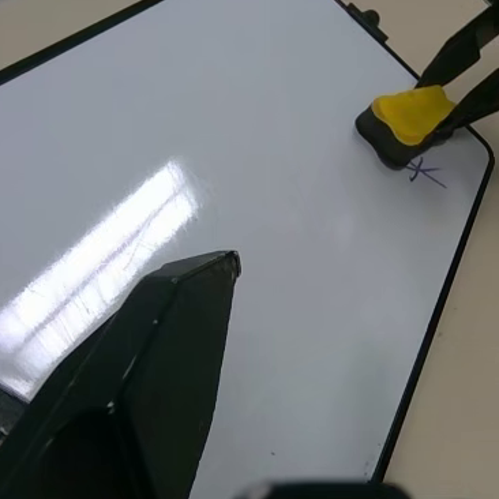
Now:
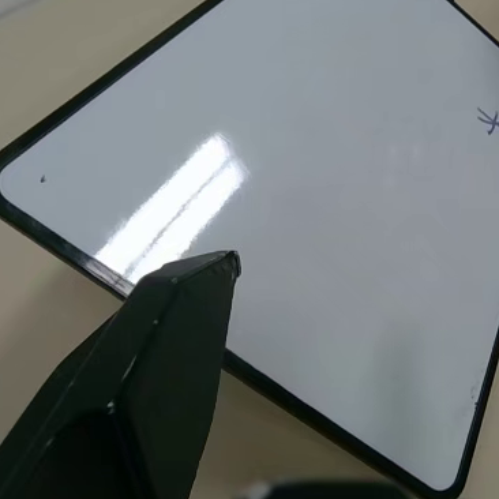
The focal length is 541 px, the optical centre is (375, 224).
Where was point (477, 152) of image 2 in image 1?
[398, 199]
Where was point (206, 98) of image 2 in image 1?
[86, 130]
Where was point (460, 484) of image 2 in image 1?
out of view
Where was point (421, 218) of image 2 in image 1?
[328, 270]
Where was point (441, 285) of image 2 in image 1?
[343, 344]
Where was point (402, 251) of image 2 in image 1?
[302, 306]
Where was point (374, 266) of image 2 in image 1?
[267, 322]
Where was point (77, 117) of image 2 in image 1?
out of view
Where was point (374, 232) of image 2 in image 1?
[271, 284]
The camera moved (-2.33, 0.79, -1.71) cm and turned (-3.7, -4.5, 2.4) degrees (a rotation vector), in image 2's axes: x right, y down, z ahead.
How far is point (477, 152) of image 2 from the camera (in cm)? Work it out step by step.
Match in image 1: (398, 199)
Lens distortion: small
With the camera's turn undone = (398, 199) rotated by (3.7, 4.5, -2.4) degrees = (439, 162)
Shift in x = 439 - 477 = -38 px
Pixels from centre = 439 - 375 = 64 px
Depth = (focal length × move right - pixels from centre × move ahead) / shift = (541 × (-2.33) - 64 × (-1.71)) / (-38) = (-1260.53 - (-109.44)) / (-38) = -1151.09 / (-38) = 30.3 cm
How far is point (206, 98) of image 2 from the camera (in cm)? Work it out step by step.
Match in image 1: (86, 130)
Lens distortion: small
With the camera's turn undone = (86, 130) rotated by (3.7, 4.5, -2.4) degrees = (131, 109)
Shift in x = 131 - 206 = -75 px
Pixels from centre = 131 - 375 = -244 px
Depth = (focal length × move right - pixels from centre × move ahead) / shift = (541 × (-2.33) - (-244) × (-1.71)) / (-75) = (-1260.53 - 417.24) / (-75) = -1677.77 / (-75) = 22.4 cm
